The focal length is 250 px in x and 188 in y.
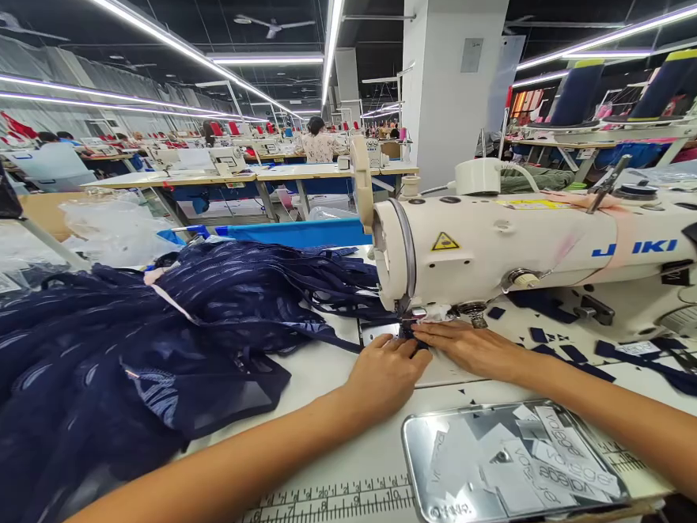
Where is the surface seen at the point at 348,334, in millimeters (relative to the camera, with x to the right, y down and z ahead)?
(2, 139, 359)

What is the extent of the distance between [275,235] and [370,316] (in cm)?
56.6

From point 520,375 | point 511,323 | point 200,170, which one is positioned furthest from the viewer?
point 200,170

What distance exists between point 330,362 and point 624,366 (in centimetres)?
36.0

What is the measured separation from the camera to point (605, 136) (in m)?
0.409

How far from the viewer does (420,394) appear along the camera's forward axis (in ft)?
0.873

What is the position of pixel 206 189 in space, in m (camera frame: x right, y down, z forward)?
(-1.065, -0.728, 2.024)

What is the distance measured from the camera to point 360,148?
21.4cm

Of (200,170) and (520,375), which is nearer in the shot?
(520,375)

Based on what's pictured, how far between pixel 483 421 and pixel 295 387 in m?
0.207

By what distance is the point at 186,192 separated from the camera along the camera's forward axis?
199.7 cm

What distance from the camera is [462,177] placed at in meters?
0.233

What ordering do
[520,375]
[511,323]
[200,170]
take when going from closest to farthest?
[520,375]
[511,323]
[200,170]

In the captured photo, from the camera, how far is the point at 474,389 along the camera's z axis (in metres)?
0.265

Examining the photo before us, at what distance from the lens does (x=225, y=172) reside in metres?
1.850

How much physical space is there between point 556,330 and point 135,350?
50.2 cm

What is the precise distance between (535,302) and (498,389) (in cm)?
20.1

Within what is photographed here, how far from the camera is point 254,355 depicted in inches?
13.48

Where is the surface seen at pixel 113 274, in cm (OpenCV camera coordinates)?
(-32.5, 2.4, 38.2)

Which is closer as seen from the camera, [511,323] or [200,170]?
[511,323]

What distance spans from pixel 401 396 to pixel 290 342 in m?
0.161

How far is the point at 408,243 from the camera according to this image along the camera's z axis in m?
0.177

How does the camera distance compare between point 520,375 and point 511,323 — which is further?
point 511,323
